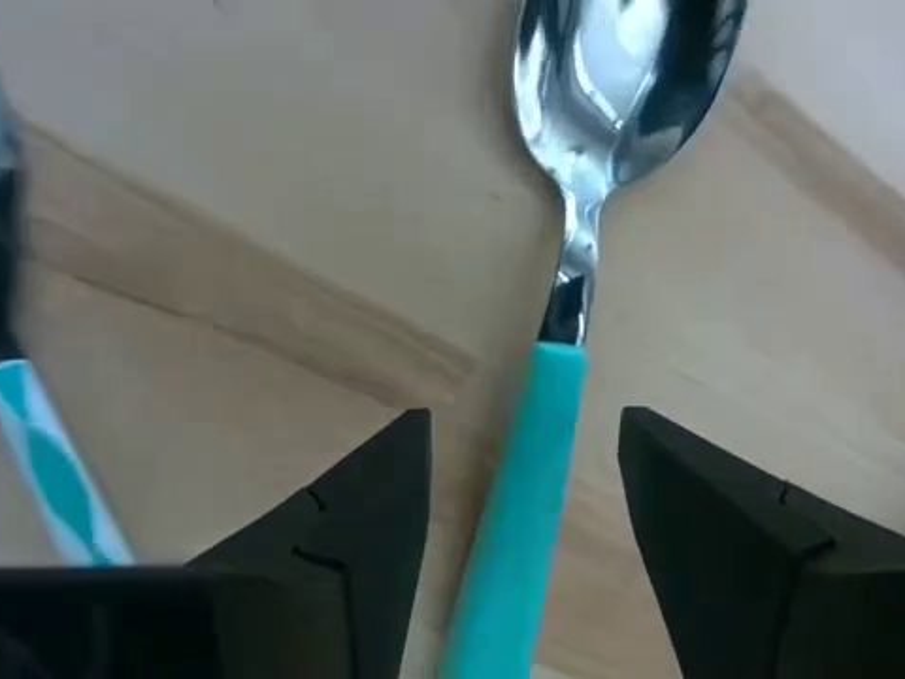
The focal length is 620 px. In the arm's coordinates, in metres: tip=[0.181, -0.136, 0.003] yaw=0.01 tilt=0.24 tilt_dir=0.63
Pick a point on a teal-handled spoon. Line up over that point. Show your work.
Teal-handled spoon: pixel (545, 425)
Where the gripper would land: (530, 427)
Error right in the picture ≈ 0.003 m
Error up in the picture ≈ 0.000 m
Picture right, in the arm's axes = (cos(yaw), sin(yaw)) = (cos(0.01), sin(0.01)) = (1.000, 0.010)
Picture up, in the arm's axes = (-sin(yaw), cos(yaw)) = (-0.010, 1.000)
Move = error right · picture right + error up · picture up = 0.003 · (1.000, 0.010) + 0.000 · (-0.010, 1.000) = (0.003, 0.000) m
Target = tip + move = (0.181, -0.136) + (0.003, 0.000) = (0.184, -0.136) m
Distance to move = √(0.003² + 0.000²) = 0.003 m
Already lined up (within 0.02 m)? 0.003 < 0.02, so yes
